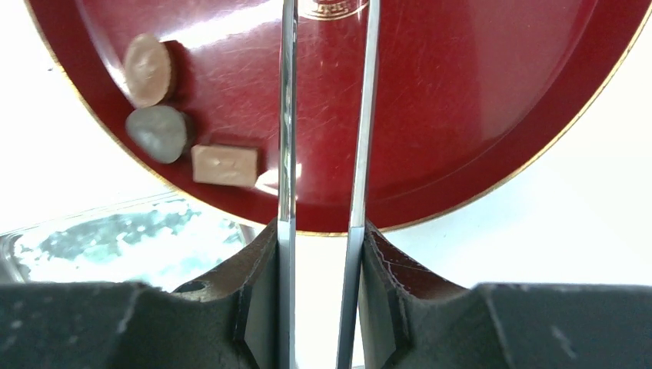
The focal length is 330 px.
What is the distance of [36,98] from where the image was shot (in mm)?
203

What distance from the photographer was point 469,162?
195 millimetres

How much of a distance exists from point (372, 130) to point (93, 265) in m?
0.215

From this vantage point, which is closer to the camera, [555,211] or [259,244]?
[259,244]

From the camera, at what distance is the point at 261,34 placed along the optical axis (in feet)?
0.600

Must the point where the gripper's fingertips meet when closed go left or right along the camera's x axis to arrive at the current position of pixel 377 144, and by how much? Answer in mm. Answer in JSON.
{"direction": "right", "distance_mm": 33}

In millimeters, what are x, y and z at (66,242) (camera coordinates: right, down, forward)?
(-180, 40, 229)

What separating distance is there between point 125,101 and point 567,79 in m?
0.243

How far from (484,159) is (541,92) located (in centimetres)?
4.7

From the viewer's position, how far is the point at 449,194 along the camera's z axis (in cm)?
18.8

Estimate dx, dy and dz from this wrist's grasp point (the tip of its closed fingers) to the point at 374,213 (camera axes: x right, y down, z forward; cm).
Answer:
(3.2, 0.0, 4.9)

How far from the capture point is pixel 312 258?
223 mm

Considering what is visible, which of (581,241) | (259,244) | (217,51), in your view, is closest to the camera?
(259,244)

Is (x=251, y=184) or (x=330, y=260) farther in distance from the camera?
(x=330, y=260)

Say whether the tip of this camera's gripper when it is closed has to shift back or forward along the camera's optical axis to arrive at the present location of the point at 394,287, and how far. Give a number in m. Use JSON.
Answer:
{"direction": "back", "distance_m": 0.077}

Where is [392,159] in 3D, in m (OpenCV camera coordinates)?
(0.041, -0.016, 0.198)

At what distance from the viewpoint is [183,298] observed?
0.042m

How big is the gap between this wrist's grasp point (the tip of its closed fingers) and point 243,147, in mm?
73

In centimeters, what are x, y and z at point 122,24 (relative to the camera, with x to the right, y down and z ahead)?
(-11.4, -9.1, 18.5)

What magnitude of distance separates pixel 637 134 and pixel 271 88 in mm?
210

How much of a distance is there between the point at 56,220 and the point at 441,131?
10.22 inches

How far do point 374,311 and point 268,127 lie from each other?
132mm

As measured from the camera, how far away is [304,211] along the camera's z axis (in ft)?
0.666

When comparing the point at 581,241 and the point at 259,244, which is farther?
the point at 581,241

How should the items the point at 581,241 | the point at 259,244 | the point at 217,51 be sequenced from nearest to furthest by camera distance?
the point at 259,244
the point at 217,51
the point at 581,241

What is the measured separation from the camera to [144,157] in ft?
0.606

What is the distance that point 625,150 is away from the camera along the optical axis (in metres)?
0.191
